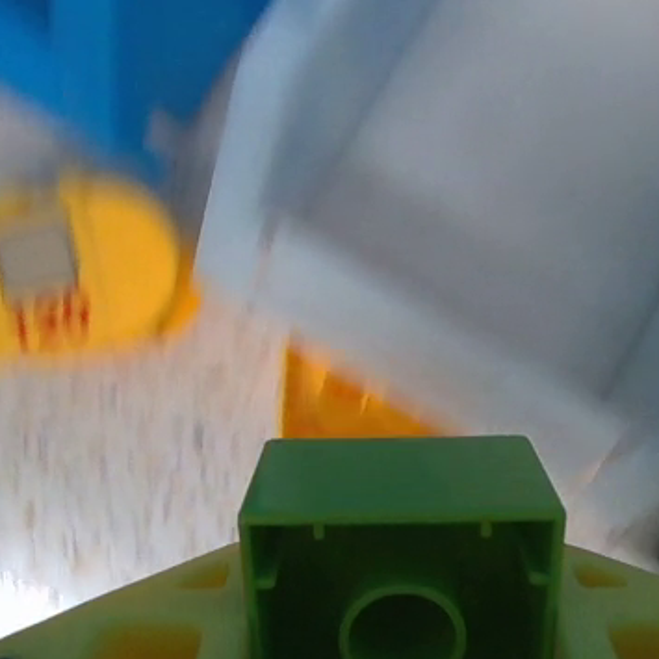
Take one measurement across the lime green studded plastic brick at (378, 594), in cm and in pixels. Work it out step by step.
True span ≈ 3.0 cm
Edge pixels: (245, 594), (557, 594)
Span in pixels = 557 − 245 = 312 px
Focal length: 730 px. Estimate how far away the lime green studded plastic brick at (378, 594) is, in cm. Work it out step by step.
Depth = focal length × true span / span in pixels = 730 × 3.0 / 312 = 7.0 cm
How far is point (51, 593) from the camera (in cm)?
19.9
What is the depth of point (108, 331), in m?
0.173
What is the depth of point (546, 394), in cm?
16.3
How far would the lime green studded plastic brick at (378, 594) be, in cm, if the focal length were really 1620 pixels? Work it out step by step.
Depth = focal length × true span / span in pixels = 1620 × 3.0 / 312 = 15.6 cm
